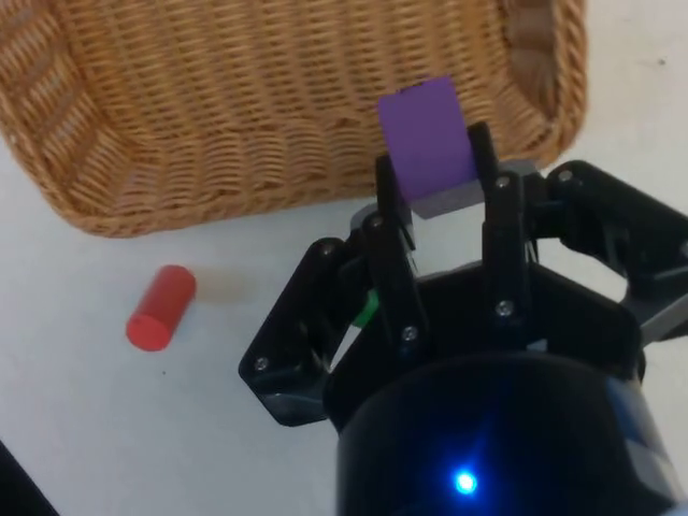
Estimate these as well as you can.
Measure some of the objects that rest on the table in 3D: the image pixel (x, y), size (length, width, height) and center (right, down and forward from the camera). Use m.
1. red cylinder: [159, 312]; [0.033, 0.029, 0.055]; [-0.120, 0.031, 0.440] m

